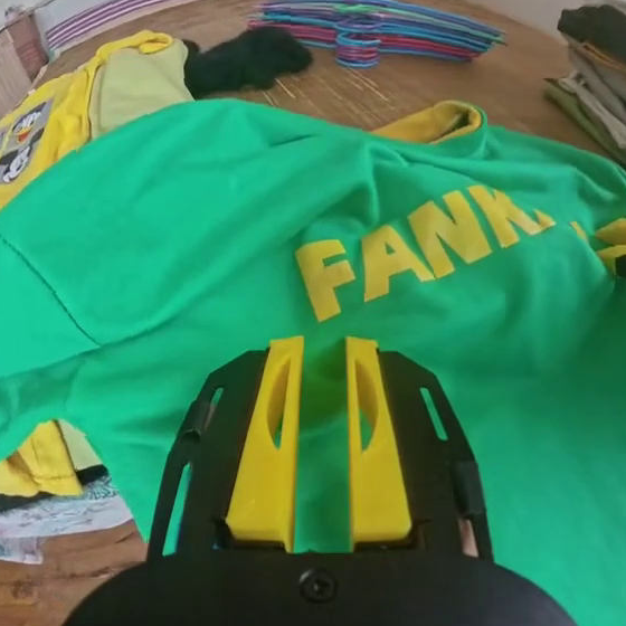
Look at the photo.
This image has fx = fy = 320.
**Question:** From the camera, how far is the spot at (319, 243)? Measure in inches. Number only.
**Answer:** 7.5

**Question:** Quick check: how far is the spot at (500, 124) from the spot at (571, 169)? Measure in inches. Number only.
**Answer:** 5.4

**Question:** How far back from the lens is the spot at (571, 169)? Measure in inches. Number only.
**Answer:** 10.3

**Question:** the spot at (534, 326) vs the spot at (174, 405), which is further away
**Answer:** spot at (534, 326)

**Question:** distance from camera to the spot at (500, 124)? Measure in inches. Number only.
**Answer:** 13.8

